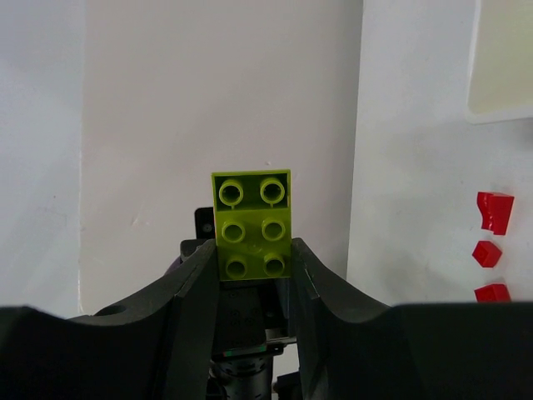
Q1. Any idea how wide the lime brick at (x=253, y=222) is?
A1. 1.3 in.

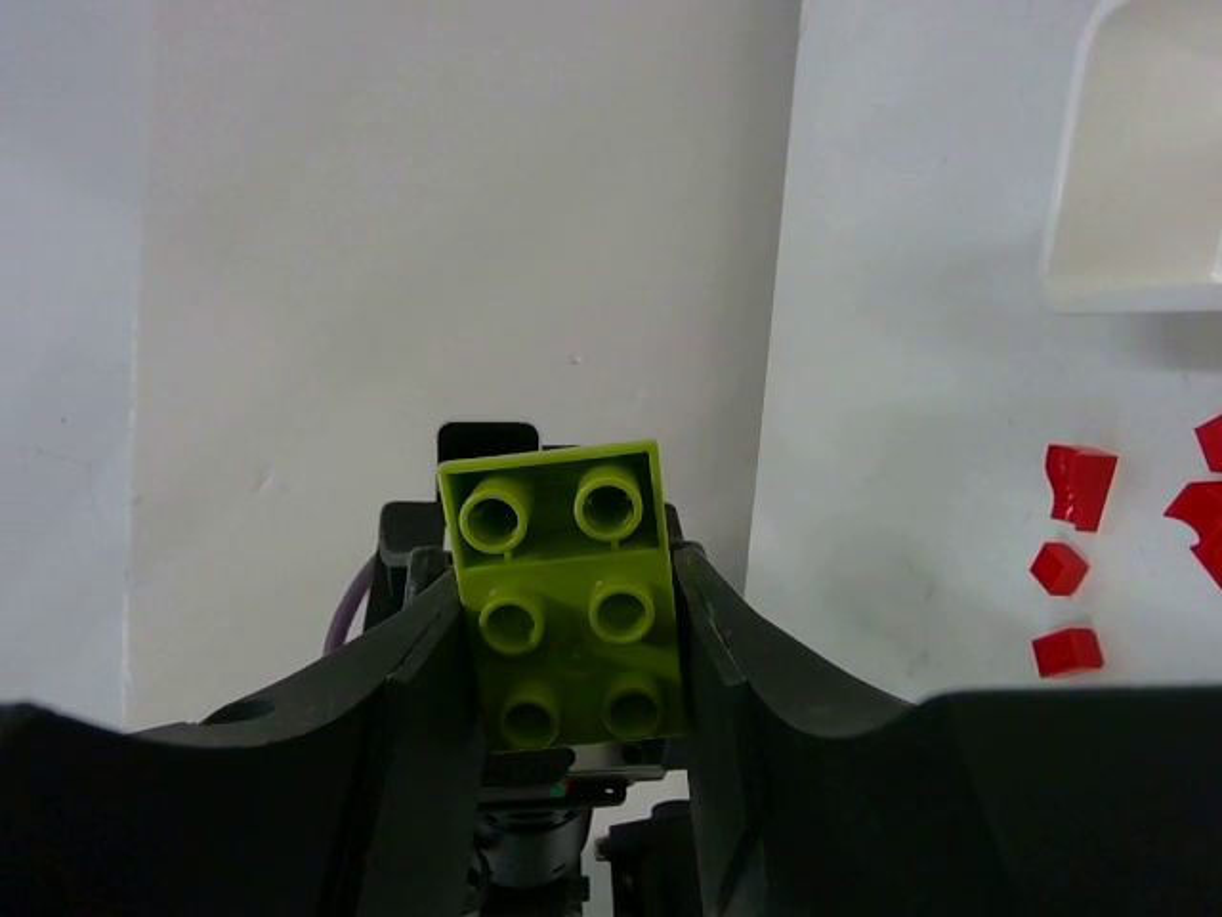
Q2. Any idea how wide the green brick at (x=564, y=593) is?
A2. 1.2 in.

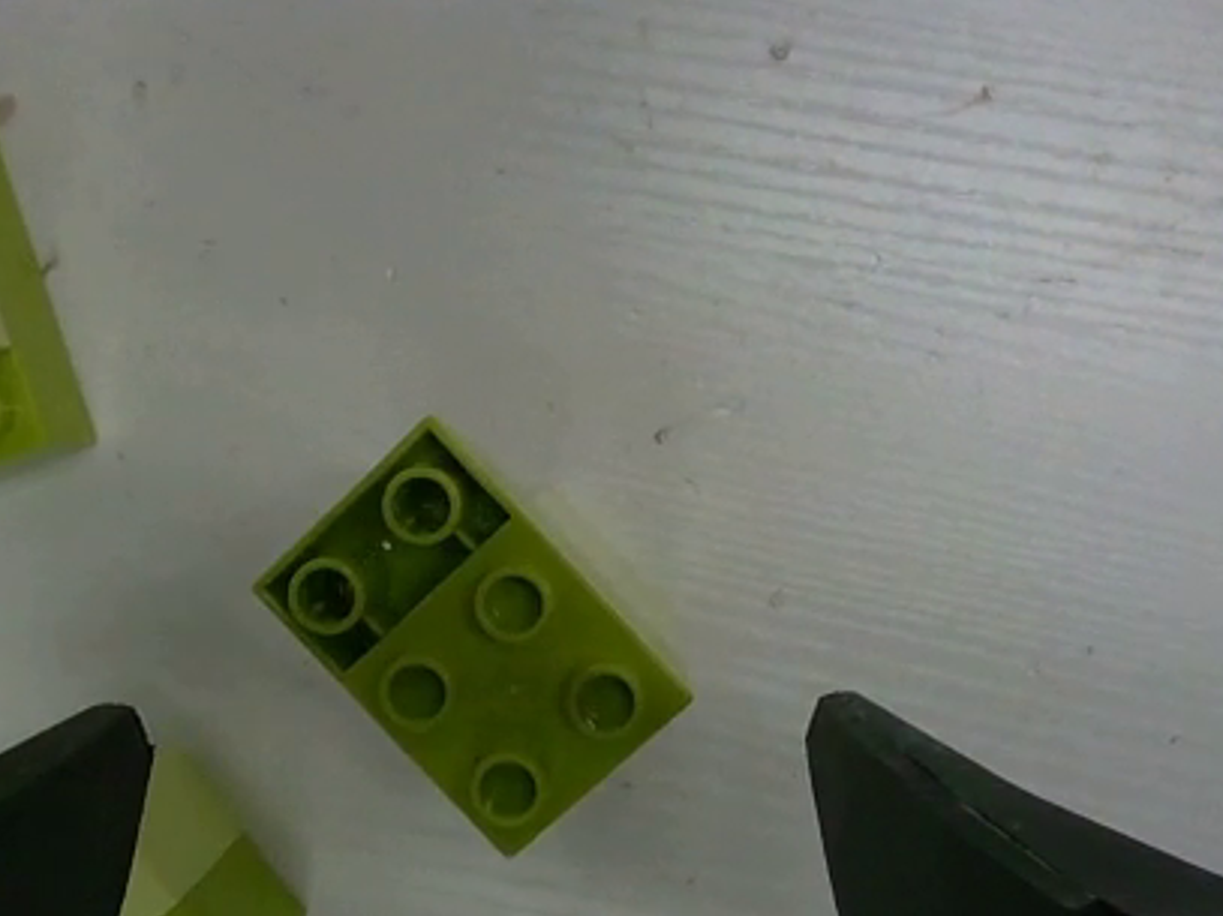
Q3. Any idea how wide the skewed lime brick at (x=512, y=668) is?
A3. 1.2 in.

